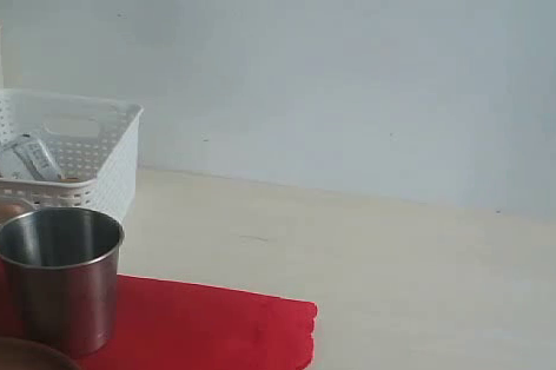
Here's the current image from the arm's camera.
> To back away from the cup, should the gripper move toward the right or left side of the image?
Right.
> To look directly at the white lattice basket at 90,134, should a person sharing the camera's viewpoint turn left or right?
Left.
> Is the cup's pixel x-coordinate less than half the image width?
Yes.
